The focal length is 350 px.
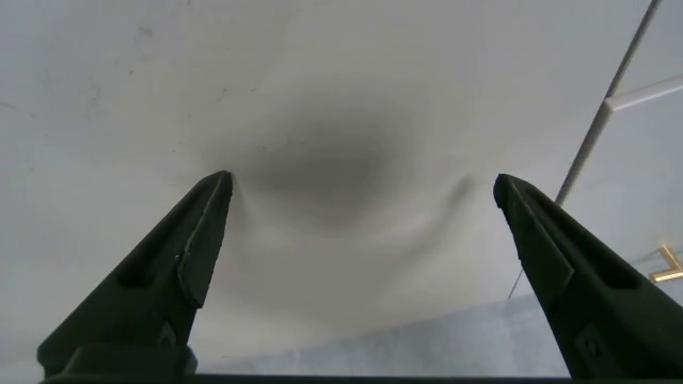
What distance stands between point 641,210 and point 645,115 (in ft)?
0.44

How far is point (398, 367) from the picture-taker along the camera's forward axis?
543 mm

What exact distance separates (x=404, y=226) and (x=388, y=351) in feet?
1.38

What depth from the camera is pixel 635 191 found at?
22.6cm

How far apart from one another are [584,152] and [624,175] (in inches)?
2.10

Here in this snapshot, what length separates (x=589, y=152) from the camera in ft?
0.58

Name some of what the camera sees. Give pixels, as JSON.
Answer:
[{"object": "white cabinet door", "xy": [319, 96]}]

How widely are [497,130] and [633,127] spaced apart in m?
0.07

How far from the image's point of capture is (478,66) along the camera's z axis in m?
0.12

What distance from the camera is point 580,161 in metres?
0.18

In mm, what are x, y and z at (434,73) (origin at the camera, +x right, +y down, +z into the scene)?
(33, -41, 121)

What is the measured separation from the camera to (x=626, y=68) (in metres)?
0.13

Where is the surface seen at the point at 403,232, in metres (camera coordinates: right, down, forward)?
(0.040, 0.026, 0.219)

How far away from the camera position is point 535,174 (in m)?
0.19

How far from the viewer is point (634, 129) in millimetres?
168
